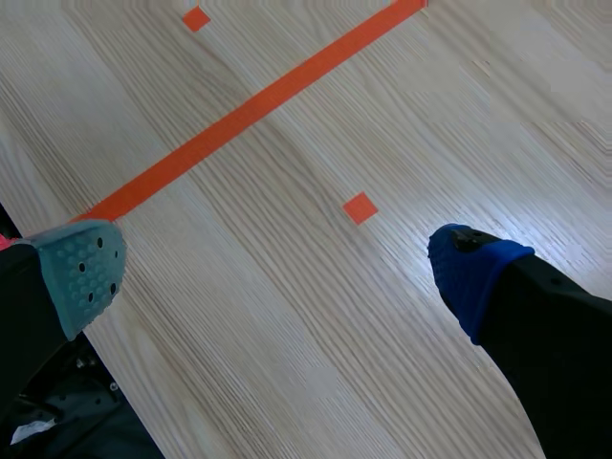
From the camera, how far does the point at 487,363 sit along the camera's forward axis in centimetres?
25.7

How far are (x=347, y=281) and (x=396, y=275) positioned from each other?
0.036 meters

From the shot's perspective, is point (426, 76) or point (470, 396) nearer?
point (470, 396)

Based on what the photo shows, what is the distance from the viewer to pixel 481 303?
0.085 meters

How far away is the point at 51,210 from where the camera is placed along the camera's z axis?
27.7 cm

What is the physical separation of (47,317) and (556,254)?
12.19 inches

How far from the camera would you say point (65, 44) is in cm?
31.2

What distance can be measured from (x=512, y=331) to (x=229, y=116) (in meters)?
0.269

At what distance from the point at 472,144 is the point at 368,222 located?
107 millimetres

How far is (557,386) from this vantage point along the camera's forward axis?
66 millimetres

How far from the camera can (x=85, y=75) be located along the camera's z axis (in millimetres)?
305

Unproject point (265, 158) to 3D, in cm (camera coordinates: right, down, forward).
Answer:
(-3.6, -5.4, 29.1)

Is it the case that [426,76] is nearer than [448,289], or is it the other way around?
[448,289]

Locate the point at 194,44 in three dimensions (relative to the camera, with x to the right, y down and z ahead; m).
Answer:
(-0.099, -0.155, 0.314)

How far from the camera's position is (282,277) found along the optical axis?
0.883ft

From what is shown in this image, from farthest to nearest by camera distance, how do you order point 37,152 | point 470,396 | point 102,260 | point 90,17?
point 90,17
point 37,152
point 470,396
point 102,260

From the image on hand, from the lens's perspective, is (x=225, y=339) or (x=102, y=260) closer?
(x=102, y=260)

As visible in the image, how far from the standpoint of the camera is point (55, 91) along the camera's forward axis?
0.301 m

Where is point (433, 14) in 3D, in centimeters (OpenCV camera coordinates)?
(10.7, -18.7, 32.5)

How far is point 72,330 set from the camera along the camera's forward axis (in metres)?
0.088

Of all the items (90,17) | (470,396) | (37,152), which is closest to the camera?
(470,396)

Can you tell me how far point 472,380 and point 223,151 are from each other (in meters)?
0.246

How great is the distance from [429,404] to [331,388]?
0.221 ft
